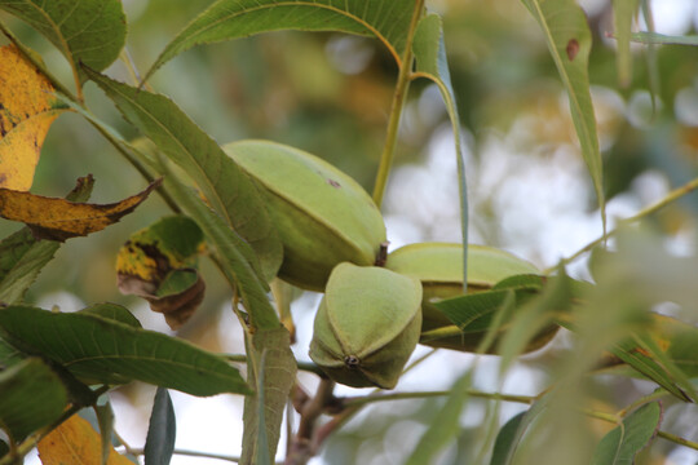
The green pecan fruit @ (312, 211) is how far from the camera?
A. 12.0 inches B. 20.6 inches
A.
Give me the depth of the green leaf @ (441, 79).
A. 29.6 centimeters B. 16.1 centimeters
A.
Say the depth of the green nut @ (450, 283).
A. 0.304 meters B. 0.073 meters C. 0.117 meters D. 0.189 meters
A.
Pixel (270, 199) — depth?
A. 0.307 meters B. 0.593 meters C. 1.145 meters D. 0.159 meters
A.
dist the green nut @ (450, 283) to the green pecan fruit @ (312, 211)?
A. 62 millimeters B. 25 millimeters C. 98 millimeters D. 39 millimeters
D.
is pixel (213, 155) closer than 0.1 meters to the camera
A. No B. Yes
A.
